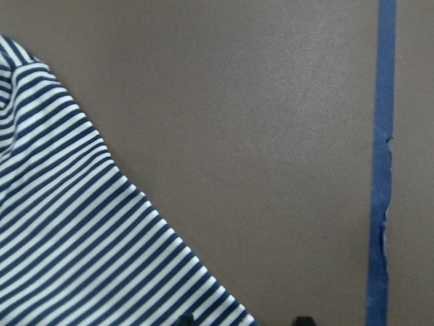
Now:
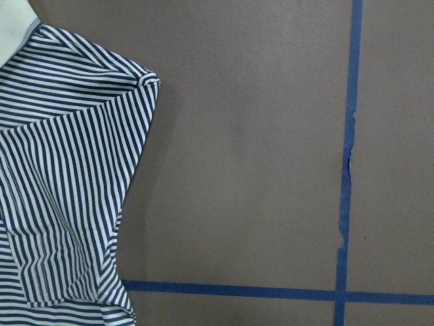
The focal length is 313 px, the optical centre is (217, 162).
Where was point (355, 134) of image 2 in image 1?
[393, 182]
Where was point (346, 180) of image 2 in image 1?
[378, 271]
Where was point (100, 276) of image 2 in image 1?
out of view
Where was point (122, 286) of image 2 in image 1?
out of view
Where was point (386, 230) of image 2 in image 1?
out of view
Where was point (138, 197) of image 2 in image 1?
out of view
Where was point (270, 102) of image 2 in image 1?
[239, 120]
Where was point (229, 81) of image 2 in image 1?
[172, 84]
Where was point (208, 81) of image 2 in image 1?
[138, 82]
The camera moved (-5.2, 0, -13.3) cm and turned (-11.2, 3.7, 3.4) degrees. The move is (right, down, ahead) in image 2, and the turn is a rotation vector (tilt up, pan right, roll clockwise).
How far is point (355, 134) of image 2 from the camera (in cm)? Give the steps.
In image 1: (393, 182)
Lens distortion: small
With the camera's turn undone = (393, 182) rotated by (11.2, -3.7, -3.4) degrees = (368, 111)
Shift in y = 111 - 134 = -23 px
Pixels from centre = 111 - 162 = -51 px
Depth = (focal length * move down - pixels from centre * move ahead) / shift = (313 * 0 - (-51) * (-13.3)) / (-23) = (0 - 678.3) / (-23) = -678.3 / (-23) = 29.5 cm
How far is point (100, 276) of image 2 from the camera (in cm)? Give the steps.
In image 1: out of view, so can't triangulate
Estimated depth ≈ 27.0 cm
